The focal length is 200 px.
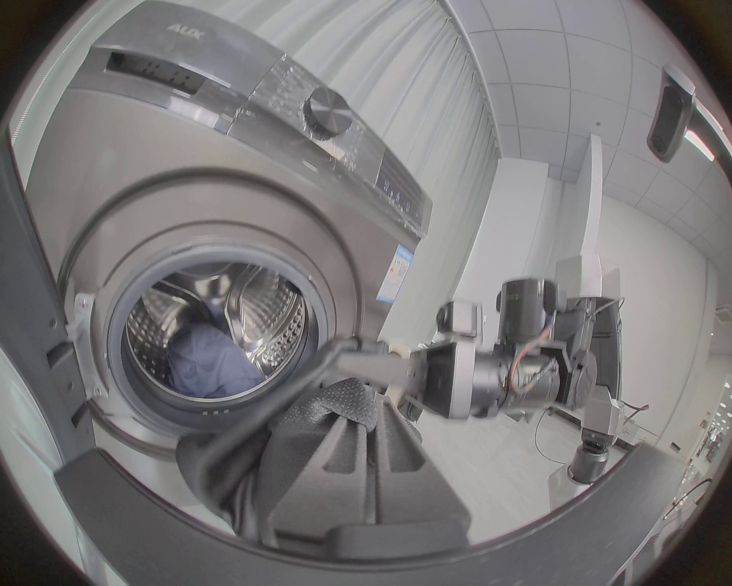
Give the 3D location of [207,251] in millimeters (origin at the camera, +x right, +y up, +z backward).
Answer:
(-158, 40, -165)

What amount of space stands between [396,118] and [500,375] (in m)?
1.27

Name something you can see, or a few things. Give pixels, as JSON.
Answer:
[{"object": "cloth", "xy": [334, 401]}]

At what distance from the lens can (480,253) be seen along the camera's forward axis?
231.6 cm

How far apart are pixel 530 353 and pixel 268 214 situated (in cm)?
30.0

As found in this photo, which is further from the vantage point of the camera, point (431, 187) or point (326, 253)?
point (431, 187)

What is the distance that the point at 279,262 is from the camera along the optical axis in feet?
0.74

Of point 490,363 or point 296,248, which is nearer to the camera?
point 490,363

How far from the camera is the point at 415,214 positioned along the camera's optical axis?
1.159ft

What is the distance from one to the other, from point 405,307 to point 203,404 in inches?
61.45

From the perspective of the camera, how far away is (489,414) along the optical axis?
13.1 cm

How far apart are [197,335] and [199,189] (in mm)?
373

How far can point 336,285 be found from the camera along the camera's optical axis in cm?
30.9

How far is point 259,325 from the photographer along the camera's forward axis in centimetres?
54.2

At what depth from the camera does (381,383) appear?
0.460ft

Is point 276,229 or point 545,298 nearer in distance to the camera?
point 545,298

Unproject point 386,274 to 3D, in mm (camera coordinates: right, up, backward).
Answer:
(40, 32, -371)

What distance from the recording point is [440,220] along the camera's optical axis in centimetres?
157.7
